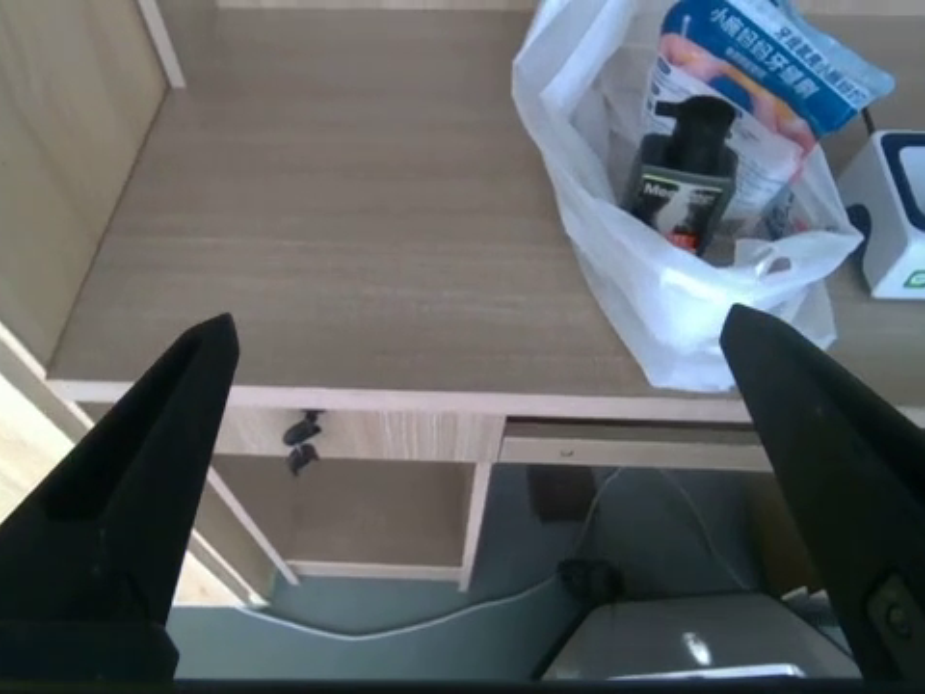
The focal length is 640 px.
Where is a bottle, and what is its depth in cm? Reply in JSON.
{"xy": [681, 182], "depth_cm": 39.3}
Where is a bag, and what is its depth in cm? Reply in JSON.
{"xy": [663, 295], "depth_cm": 35.1}
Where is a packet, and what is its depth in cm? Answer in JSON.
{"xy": [746, 54], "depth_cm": 40.6}
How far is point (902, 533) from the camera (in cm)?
8.1
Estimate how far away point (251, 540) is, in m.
0.90
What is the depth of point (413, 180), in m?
0.53
